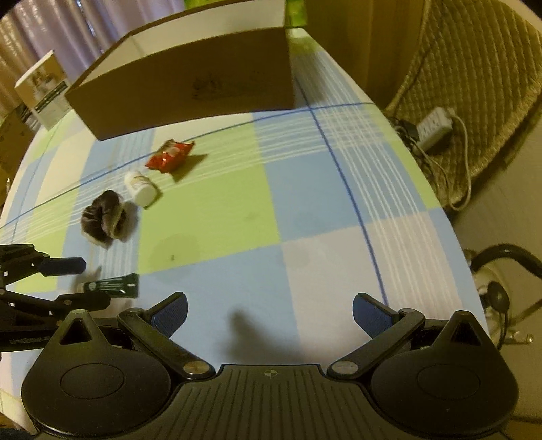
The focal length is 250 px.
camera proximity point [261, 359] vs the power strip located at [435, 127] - point [261, 359]
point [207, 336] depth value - 201 mm
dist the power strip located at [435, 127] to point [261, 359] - 680 mm
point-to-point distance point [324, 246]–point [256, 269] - 63 mm
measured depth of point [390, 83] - 751 mm
